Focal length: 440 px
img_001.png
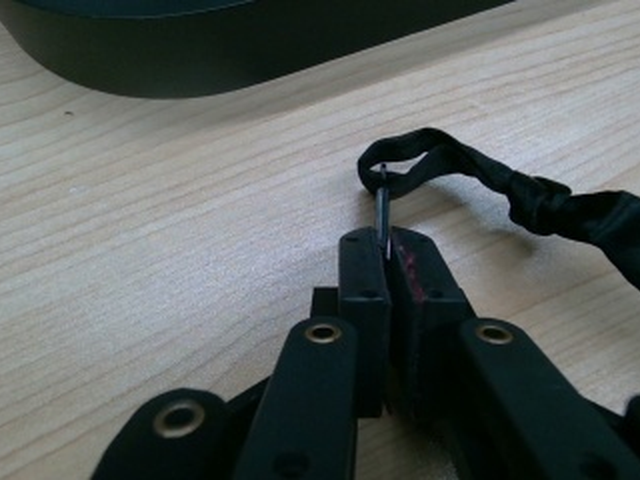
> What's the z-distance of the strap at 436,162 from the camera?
104 mm
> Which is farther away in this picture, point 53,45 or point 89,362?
point 53,45
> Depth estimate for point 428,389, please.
77 mm
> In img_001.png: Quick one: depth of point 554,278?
112 mm
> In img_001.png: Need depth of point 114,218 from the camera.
126 mm
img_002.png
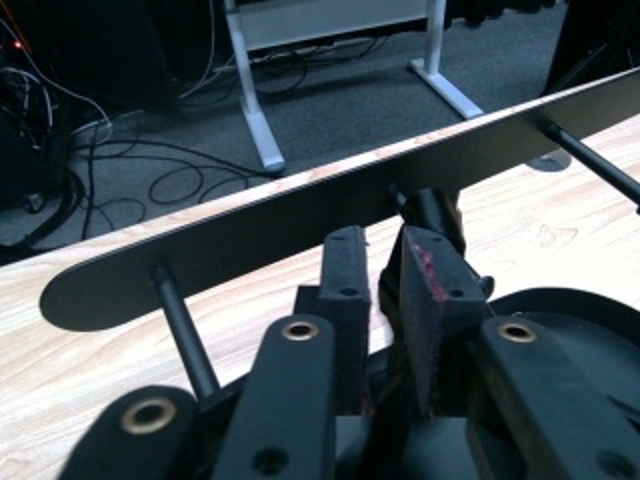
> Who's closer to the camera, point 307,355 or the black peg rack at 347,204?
point 307,355
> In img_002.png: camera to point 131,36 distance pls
1317 mm
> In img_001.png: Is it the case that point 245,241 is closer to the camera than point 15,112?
yes
